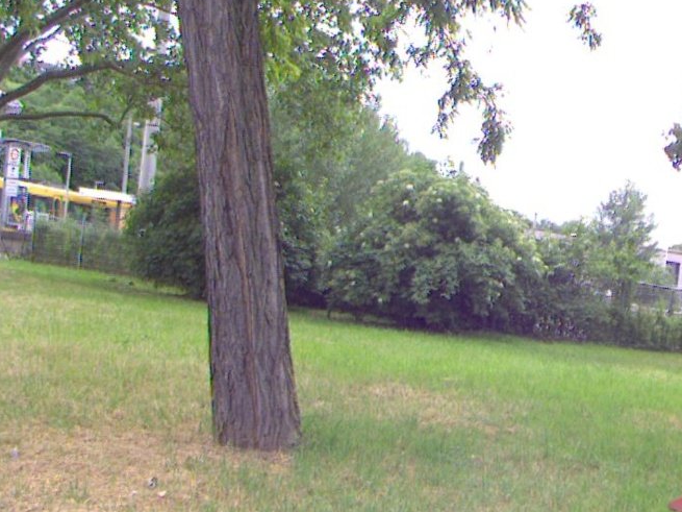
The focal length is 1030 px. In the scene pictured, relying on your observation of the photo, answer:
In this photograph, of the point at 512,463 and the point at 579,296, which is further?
the point at 579,296

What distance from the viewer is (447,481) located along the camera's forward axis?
6826 millimetres

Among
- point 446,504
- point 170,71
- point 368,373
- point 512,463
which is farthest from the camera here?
point 170,71

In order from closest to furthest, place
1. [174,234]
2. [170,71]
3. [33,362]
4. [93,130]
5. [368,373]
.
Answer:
[33,362], [368,373], [170,71], [174,234], [93,130]

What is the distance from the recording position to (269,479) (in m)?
6.45

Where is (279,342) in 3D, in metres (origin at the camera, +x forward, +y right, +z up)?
(7.27, -0.41, -0.58)

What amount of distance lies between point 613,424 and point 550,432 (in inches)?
50.0

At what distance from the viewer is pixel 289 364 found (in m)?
7.31

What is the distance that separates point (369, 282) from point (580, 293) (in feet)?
23.1

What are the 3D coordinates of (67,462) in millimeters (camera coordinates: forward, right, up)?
(6610, -1648, -1226)

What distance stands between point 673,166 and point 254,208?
23.5 metres

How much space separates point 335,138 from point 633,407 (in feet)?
50.8

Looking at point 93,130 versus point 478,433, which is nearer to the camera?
point 478,433

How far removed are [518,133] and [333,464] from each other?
19.4 feet

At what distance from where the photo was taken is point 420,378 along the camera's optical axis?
41.4ft

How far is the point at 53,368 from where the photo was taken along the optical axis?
9.96 metres

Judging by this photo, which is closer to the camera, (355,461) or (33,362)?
(355,461)

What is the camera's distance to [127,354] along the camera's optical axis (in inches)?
473

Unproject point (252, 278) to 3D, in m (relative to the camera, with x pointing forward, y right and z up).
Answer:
(7.19, -0.57, -0.16)

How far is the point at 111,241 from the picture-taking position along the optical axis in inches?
1414

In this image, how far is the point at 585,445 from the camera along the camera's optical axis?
8809mm

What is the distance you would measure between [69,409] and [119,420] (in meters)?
0.41

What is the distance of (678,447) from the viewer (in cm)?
910
